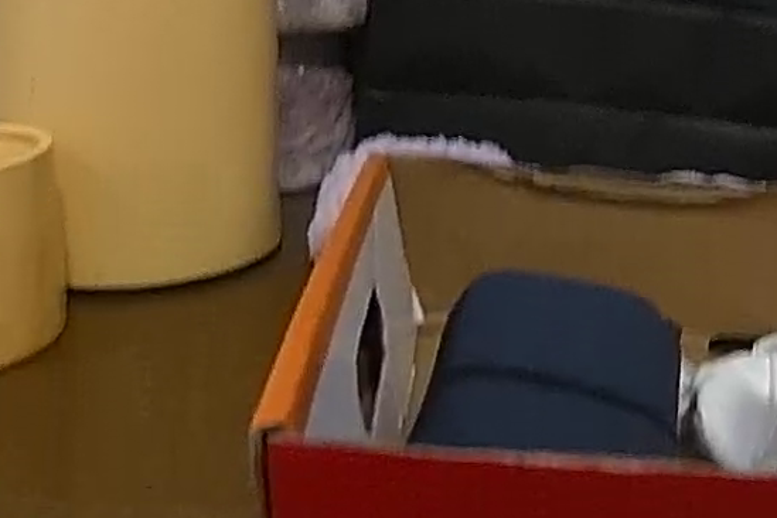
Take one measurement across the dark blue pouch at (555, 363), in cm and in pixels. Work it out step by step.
Real size ≈ 7.1 cm
Edge pixels: (436, 356), (681, 372)
Size in pixels = √((681 − 436)² + (372 − 356)²) = 246 px
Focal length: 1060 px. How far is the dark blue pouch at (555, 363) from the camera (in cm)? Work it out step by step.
Depth = focal length × real size ÷ size in pixels = 1060 × 7.1 ÷ 246 = 30.6 cm
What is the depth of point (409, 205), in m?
0.382
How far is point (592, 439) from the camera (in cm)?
25.9
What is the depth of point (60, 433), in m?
0.322
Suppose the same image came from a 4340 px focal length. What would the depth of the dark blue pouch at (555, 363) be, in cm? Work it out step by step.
Depth = focal length × real size ÷ size in pixels = 4340 × 7.1 ÷ 246 = 125.3 cm
